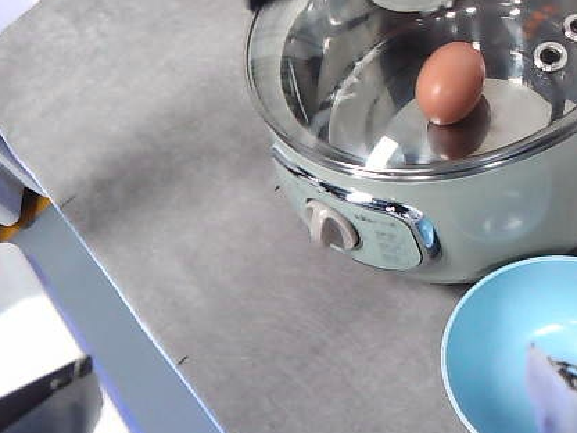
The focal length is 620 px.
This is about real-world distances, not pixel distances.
**Question:** Determine the distance from the spot at (278, 75) to the spot at (165, 308).
**Answer:** The distance is about 8.1 inches.

**Question:** does the spot at (165, 308) exceed 30 inches in distance from the camera
(yes/no)
**Answer:** No

**Question:** What distance is the spot at (193, 243) from the camera at?
**Answer:** About 20.3 inches.

**Question:** Tell me the depth offset from the spot at (278, 75) to the spot at (305, 274).
**Answer:** Just about 2.8 inches.

**Question:** Which of the two, the spot at (230, 386) or the spot at (121, 42), is further from the camera?
**Answer:** The spot at (121, 42) is deeper.

**Question:** distance camera the spot at (479, 422)
**Answer:** Looks like 12.7 inches.

